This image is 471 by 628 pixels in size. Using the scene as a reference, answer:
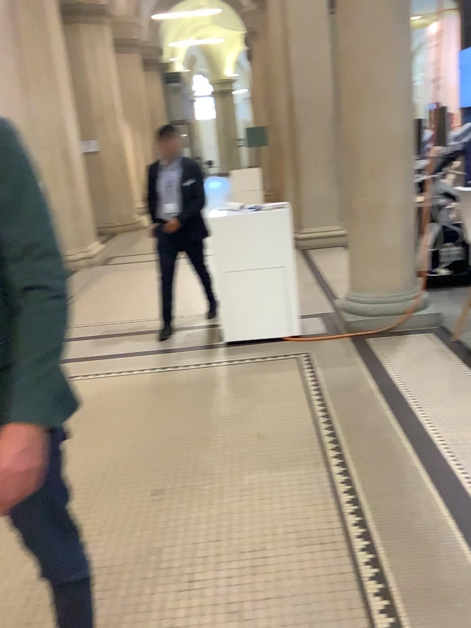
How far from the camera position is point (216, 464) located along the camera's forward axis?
10.1ft

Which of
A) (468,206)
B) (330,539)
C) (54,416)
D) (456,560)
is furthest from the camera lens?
(468,206)

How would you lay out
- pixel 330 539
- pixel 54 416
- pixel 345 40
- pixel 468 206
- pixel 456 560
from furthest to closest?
pixel 345 40 → pixel 468 206 → pixel 330 539 → pixel 456 560 → pixel 54 416

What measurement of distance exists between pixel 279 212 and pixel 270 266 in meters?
0.40

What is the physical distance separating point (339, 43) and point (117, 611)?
12.9 feet

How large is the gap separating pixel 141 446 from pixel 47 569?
1.72m

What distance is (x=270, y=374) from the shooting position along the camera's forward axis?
420 cm

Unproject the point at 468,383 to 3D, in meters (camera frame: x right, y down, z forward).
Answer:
(1.37, 0.41, 3.70)

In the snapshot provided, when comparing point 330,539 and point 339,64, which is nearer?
point 330,539

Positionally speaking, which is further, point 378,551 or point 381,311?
point 381,311

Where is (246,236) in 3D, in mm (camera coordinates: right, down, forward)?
(80, -572, 4715)

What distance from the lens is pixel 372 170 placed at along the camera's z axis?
4642 millimetres

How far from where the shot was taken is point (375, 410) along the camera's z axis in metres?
3.47

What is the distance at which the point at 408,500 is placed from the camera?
2.56 metres

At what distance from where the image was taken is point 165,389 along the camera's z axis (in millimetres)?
4127

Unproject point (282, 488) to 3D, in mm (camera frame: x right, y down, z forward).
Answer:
(207, 769, 2792)

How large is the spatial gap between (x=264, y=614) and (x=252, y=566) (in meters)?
0.25

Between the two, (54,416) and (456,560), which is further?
(456,560)

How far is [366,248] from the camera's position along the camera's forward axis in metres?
4.82

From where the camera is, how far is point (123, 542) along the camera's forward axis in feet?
8.24

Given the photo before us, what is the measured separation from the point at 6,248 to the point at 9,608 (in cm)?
149

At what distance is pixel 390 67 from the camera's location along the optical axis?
4476 millimetres

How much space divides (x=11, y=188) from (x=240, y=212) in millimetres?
3463
